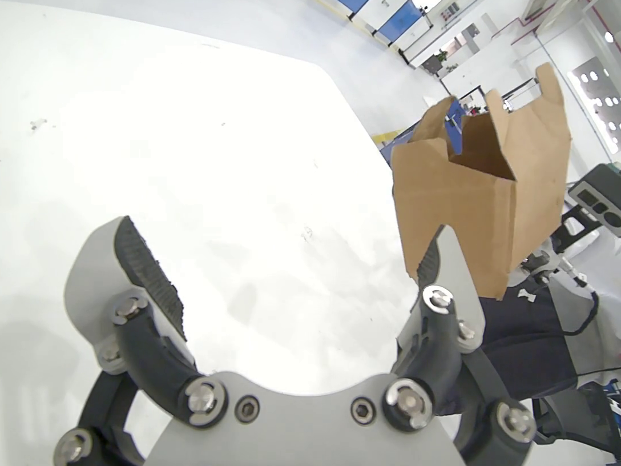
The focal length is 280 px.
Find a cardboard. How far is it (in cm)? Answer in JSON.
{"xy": [499, 193], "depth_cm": 17.2}
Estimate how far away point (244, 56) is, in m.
0.426
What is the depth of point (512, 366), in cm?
78.7
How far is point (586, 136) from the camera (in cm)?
530.1
